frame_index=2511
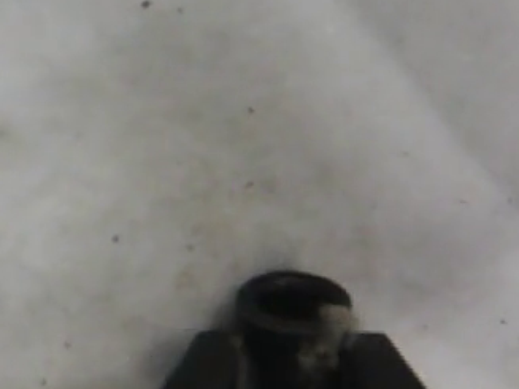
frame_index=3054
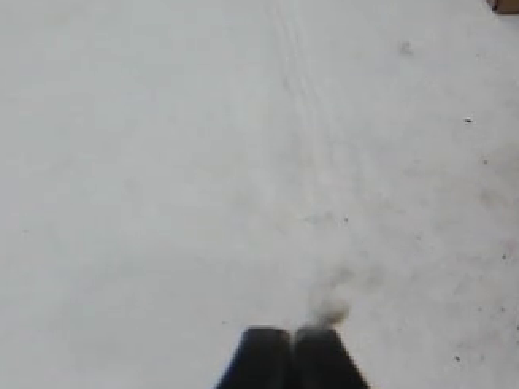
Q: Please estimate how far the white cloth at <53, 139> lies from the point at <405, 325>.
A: 155 mm
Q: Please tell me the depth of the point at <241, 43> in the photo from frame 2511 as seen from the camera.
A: 108 mm
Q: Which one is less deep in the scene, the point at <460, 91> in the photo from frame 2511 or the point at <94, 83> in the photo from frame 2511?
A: The point at <94, 83> in the photo from frame 2511
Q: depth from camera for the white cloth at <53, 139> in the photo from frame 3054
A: 314 mm
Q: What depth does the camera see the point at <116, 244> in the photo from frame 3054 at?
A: 280 mm
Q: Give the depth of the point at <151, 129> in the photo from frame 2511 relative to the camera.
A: 107 mm
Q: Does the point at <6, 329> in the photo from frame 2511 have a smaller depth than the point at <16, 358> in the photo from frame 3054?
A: Yes
